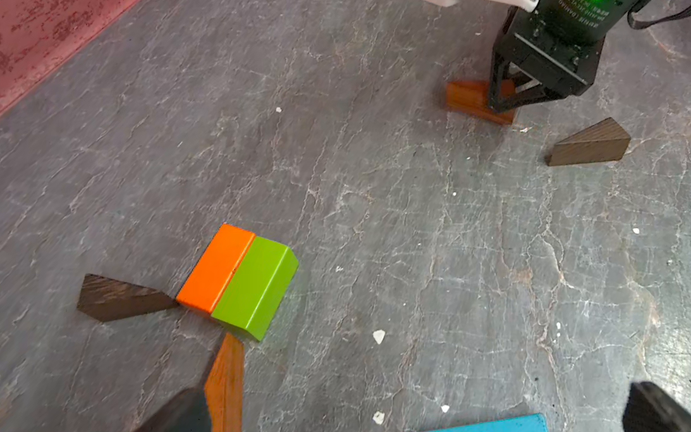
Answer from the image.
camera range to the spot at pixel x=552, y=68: 26 centimeters
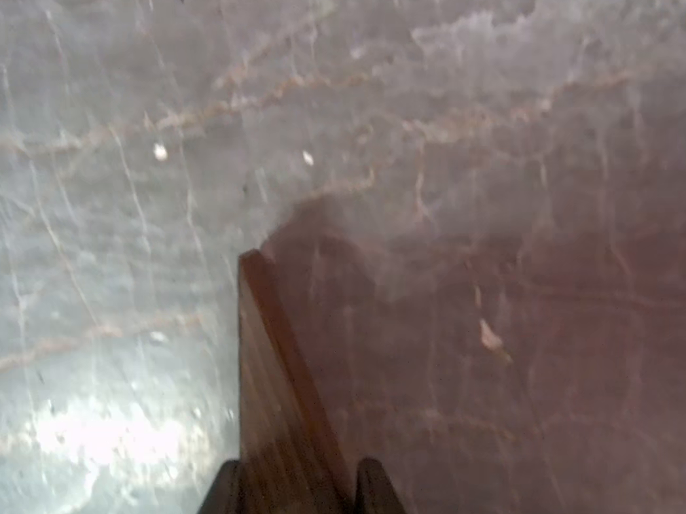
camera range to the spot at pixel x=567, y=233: 12 centimeters
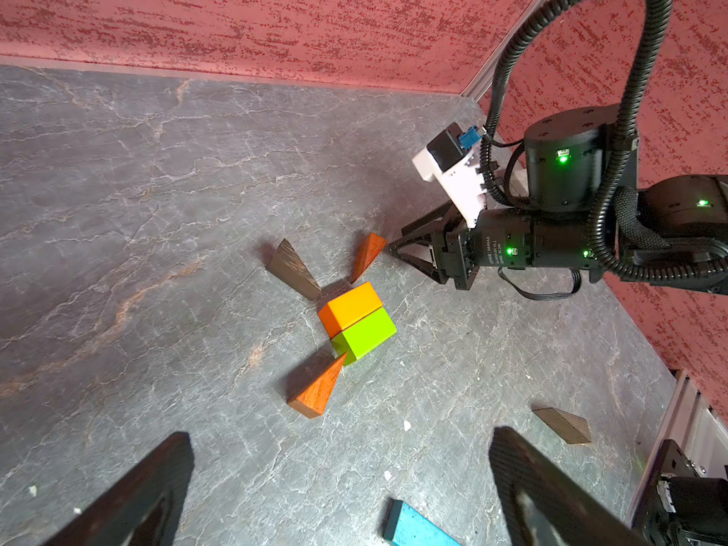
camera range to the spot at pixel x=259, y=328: 29 centimeters
